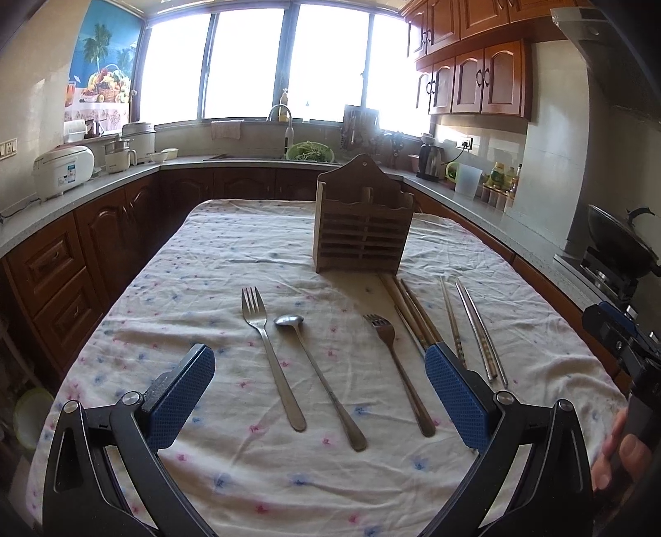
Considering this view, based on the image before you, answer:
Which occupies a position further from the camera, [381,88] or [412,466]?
[381,88]

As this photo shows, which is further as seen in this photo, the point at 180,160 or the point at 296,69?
the point at 296,69

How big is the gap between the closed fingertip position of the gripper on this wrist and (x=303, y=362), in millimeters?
127

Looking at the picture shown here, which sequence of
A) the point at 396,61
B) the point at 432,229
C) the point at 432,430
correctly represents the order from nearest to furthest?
the point at 432,430 < the point at 432,229 < the point at 396,61

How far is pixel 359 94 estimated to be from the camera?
5.537 ft

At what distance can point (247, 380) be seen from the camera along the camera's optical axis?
0.216 metres

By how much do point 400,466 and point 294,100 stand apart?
82.55 inches

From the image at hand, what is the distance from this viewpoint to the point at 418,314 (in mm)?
328

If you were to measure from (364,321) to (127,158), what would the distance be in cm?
156.6

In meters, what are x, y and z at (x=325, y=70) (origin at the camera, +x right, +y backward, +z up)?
(0.063, -1.575, 1.609)

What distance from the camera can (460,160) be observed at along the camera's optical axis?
1520 millimetres

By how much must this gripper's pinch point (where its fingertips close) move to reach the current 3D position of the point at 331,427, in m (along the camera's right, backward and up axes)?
(0.011, -0.053, -0.095)

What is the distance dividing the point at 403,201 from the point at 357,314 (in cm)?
20.3

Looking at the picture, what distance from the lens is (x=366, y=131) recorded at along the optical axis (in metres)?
1.531

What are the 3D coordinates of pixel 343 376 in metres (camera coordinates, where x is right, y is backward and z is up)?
(0.025, -0.233, -0.102)

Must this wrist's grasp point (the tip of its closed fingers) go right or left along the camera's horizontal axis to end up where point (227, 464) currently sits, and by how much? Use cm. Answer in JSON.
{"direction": "left", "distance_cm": 6.7}

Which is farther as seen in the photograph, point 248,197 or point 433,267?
point 248,197

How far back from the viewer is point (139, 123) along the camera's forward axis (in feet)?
3.912

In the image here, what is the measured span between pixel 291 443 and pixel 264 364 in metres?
0.088

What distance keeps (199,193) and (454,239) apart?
1.298 metres

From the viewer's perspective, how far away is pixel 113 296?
0.886m

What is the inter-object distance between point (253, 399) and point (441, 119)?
2.296m

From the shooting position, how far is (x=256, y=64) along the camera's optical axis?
1511 mm

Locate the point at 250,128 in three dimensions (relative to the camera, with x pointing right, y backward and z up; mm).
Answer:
(-495, -1612, 1041)

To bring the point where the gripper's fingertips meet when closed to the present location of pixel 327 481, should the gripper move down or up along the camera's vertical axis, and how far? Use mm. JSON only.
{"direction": "down", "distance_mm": 119}

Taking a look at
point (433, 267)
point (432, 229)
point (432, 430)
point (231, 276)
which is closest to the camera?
point (432, 430)

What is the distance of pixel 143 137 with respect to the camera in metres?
1.243
